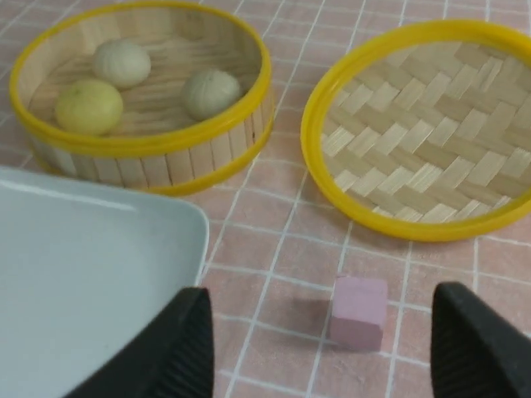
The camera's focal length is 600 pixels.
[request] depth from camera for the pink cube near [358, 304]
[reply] 38.5 cm
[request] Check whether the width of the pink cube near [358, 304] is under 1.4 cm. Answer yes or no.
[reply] no
